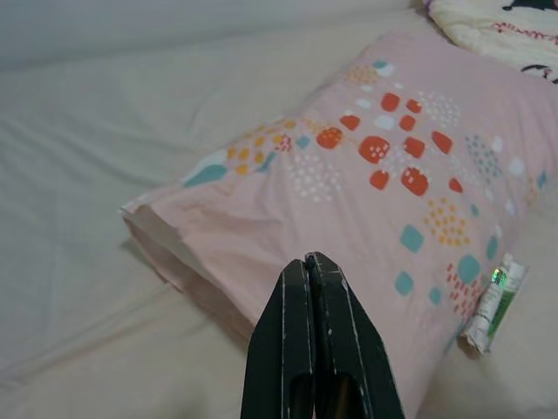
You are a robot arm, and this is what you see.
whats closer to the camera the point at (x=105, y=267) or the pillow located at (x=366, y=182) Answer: the pillow located at (x=366, y=182)
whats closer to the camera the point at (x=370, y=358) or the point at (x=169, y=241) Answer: the point at (x=370, y=358)
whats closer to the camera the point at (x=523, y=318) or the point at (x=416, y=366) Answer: the point at (x=416, y=366)
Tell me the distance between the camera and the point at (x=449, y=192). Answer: approx. 16.0 in
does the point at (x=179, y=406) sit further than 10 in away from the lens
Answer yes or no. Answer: yes
